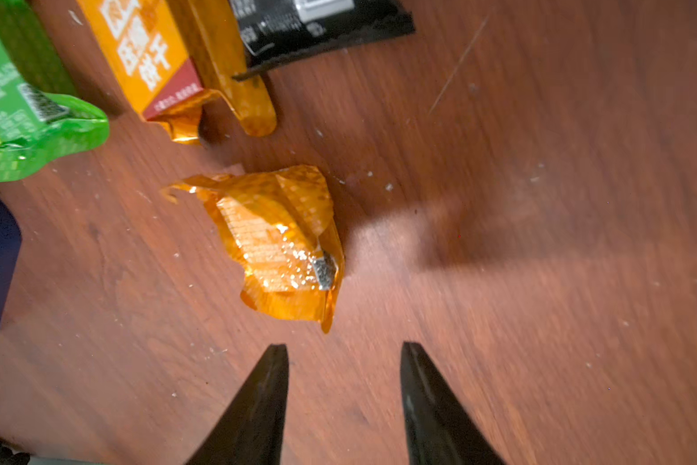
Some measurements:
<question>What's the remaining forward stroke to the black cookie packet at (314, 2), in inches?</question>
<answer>0.7 in more.</answer>
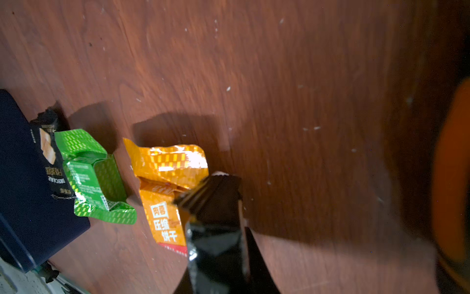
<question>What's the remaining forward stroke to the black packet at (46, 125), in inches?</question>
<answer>2.7 in more.</answer>
